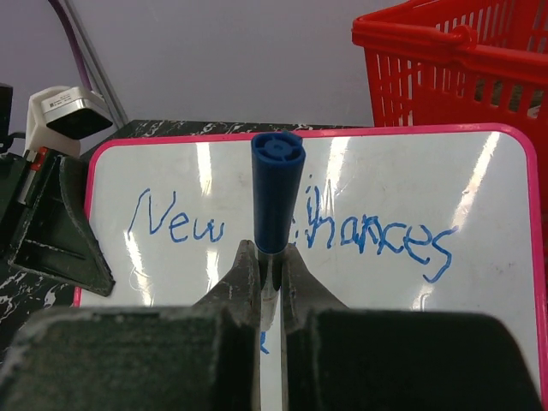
Query: What's the distance between the blue marker at pixel column 276, row 188 and the spot at column 495, row 140? No need to be exact. Reply in plain English.
Result: I get 22 centimeters.
Query: What's the distance from my viewpoint to the spot at column 181, row 62? No need to be exact. Reply in plain English.
Result: About 75 centimeters from the camera.
Query: Point to the board.
Result: column 488, row 278
